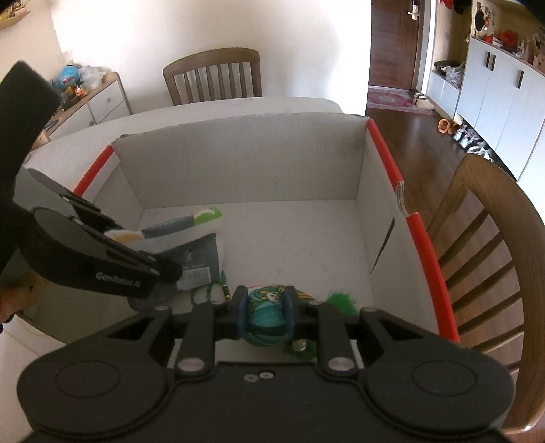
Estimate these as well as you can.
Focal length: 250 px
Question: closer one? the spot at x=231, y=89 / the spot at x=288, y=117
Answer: spot at x=288, y=117

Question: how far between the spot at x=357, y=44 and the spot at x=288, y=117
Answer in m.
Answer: 1.104

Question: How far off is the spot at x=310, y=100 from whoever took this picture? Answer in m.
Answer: 0.488

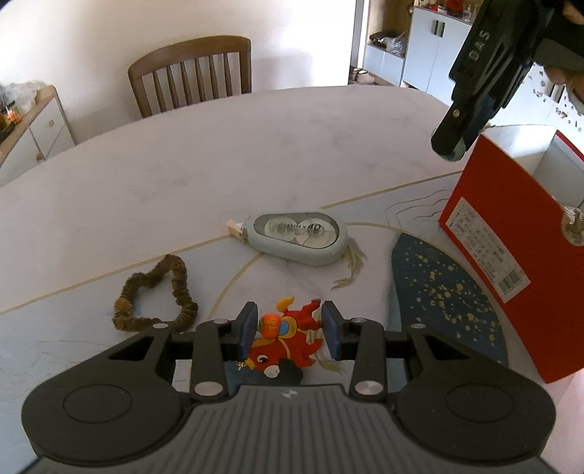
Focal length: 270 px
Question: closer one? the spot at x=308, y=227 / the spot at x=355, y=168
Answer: spot at x=308, y=227

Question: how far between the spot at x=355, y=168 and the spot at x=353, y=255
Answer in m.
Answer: 0.122

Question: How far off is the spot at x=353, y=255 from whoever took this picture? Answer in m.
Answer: 0.228

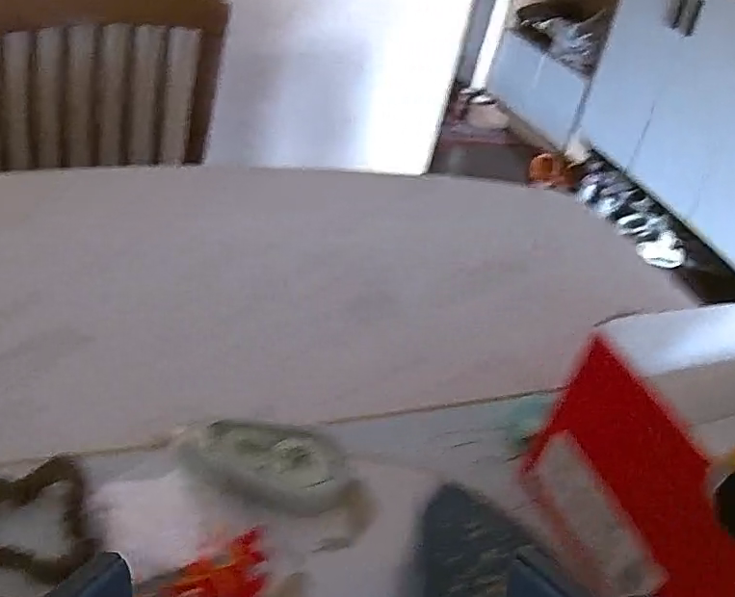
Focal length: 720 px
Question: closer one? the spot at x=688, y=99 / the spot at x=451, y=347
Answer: spot at x=451, y=347

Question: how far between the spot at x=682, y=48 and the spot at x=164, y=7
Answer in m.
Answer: 1.909

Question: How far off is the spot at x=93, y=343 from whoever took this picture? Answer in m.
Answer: 0.414

